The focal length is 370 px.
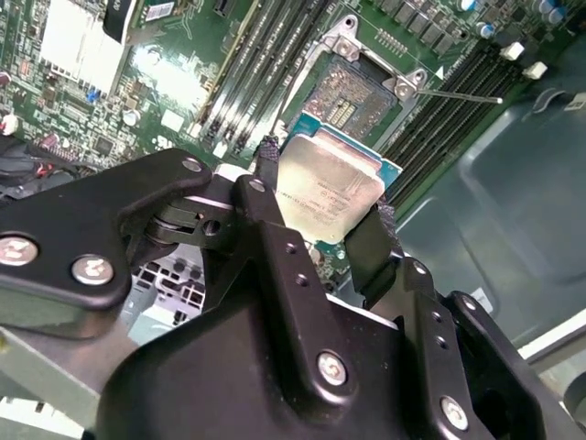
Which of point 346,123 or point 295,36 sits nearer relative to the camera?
point 295,36

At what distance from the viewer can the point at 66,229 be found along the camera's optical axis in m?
0.065

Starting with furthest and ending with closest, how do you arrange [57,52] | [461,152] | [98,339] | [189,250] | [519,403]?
[189,250] → [461,152] → [57,52] → [519,403] → [98,339]

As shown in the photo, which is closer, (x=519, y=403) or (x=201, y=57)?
(x=519, y=403)

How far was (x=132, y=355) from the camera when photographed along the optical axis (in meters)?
0.059

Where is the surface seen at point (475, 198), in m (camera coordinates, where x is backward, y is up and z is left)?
(-0.232, 0.013, -0.118)

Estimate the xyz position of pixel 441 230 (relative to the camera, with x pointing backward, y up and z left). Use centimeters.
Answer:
(-24.4, -0.8, -10.1)

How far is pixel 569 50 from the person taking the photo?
0.216 metres

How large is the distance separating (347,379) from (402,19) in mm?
213

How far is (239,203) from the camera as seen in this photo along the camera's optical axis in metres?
0.104

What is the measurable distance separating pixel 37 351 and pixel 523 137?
25.6 centimetres

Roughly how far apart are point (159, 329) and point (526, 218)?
0.238 metres

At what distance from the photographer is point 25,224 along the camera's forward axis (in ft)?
0.203

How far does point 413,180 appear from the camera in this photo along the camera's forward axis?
26.9 centimetres

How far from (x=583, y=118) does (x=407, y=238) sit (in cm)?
12.7

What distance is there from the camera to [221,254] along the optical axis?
0.364 ft

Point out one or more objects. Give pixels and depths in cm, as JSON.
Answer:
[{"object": "cpu", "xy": [331, 183], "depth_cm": 14.2}]

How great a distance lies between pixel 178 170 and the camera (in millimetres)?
99
